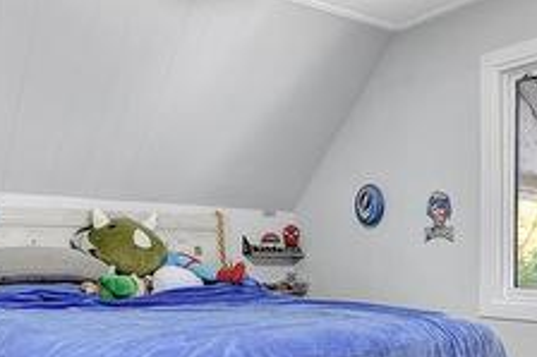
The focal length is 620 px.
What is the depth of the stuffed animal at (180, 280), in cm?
327.5
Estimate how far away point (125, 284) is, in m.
2.869
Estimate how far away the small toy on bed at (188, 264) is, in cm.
356.4
